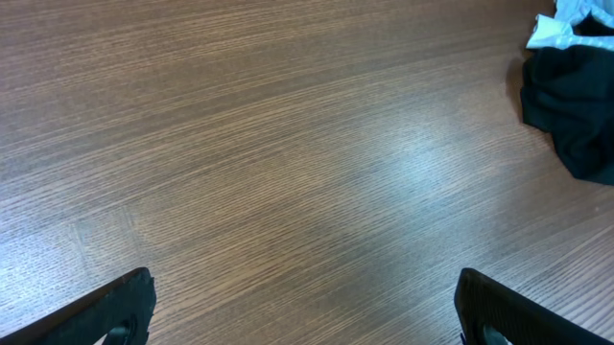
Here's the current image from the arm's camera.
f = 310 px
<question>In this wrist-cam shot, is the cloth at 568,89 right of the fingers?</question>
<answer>Yes</answer>
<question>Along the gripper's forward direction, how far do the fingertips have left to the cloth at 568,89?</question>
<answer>I'd say 0.285 metres.</answer>
